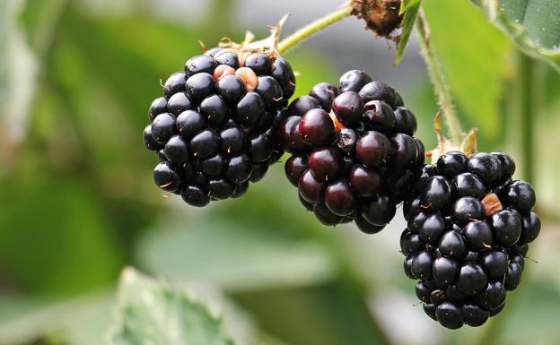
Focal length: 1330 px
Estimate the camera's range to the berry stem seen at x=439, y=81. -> 0.188 metres
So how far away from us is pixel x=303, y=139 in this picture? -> 0.172 metres
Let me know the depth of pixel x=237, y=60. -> 0.181 metres
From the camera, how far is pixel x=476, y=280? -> 0.167 metres
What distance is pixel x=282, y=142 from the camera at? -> 0.177 metres
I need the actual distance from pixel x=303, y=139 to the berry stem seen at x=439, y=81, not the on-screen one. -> 0.026 metres
